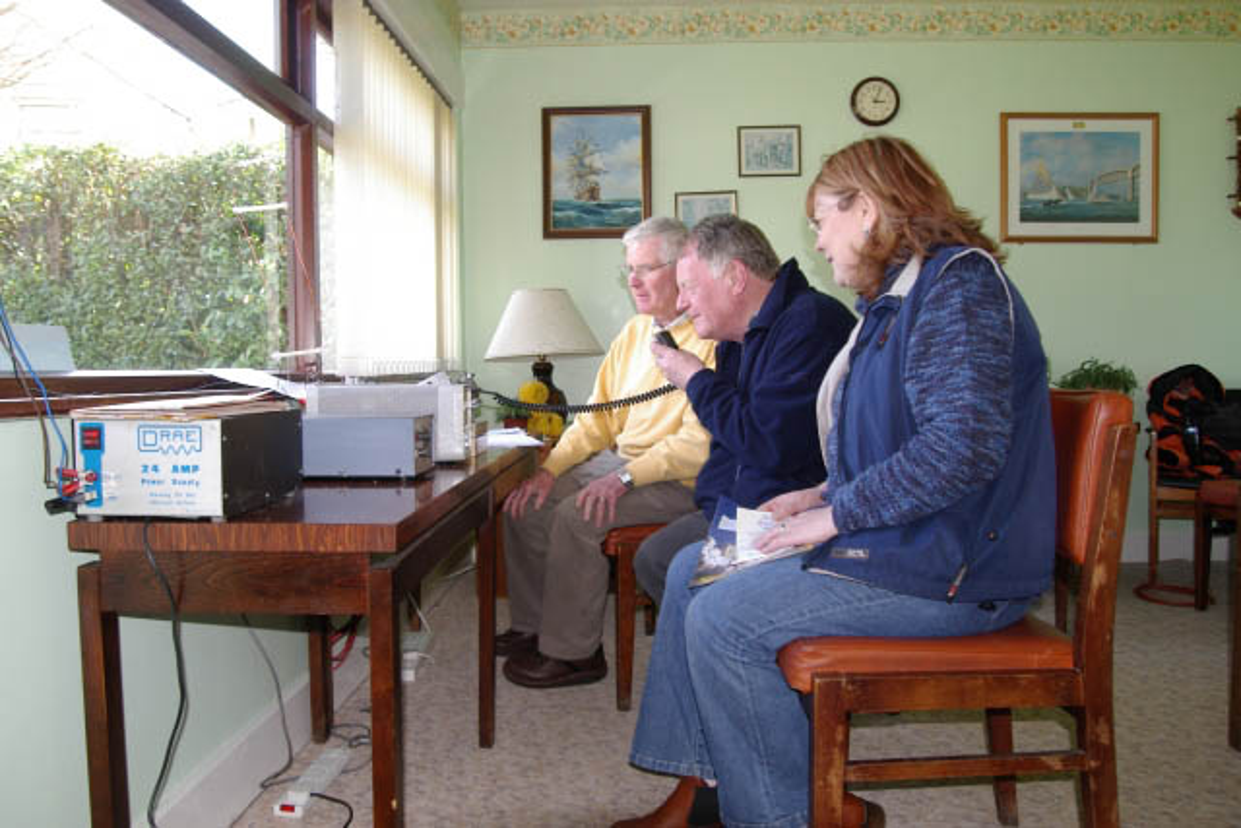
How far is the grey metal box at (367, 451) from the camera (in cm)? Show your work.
Endpoints: (302, 447), (433, 447)
Actual size ≈ 21.4 cm
Size in the image = 433 - 302 = 131 px
Focal length ≈ 870 px
Depth = focal length * actual size / size in the image = 870 * 21.4 / 131 = 142.1 cm
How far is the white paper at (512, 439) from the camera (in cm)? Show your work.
Endpoints: (484, 442), (542, 441)
Actual size ≈ 14.2 cm
Size in the image = sqrt((542 - 484)^2 + (442 - 441)^2) = 58 px
Depth = focal length * actual size / size in the image = 870 * 14.2 / 58 = 213.0 cm
